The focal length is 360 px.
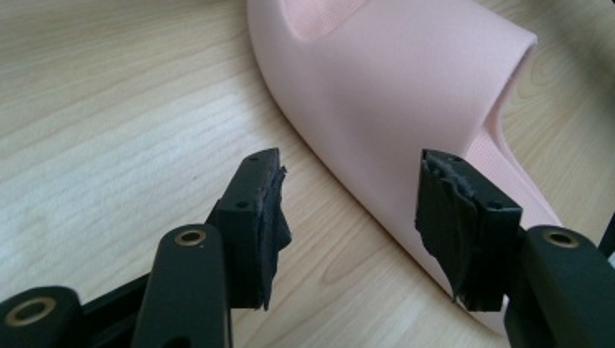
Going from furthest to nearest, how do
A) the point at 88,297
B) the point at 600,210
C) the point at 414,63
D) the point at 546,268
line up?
the point at 600,210, the point at 414,63, the point at 88,297, the point at 546,268

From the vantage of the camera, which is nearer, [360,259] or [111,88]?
[111,88]

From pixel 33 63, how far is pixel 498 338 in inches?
10.47

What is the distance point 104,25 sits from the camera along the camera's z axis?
163 millimetres

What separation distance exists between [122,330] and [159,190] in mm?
93

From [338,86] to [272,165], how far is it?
0.245 ft

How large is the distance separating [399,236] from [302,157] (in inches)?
2.52

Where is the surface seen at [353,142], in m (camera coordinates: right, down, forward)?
(0.022, -0.015, 0.166)

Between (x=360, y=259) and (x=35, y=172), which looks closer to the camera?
(x=35, y=172)

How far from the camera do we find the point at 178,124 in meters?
0.163

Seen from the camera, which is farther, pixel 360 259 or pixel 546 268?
pixel 360 259

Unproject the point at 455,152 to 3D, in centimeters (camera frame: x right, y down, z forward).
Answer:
(6.0, -0.9, 14.4)

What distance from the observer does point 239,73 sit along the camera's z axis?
18.5cm

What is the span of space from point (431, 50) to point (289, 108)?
6.9 cm

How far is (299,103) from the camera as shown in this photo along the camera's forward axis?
0.561 ft

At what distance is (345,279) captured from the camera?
173mm

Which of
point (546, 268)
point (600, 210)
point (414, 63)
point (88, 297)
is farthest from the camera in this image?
point (600, 210)

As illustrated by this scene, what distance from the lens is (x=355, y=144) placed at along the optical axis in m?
0.166

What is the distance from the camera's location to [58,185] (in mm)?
137

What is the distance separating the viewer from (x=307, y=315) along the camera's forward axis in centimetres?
16.0

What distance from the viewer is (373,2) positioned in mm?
163

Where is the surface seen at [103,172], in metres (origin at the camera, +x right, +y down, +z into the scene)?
(-0.082, -0.001, 0.144)

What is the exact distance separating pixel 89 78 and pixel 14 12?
0.127ft
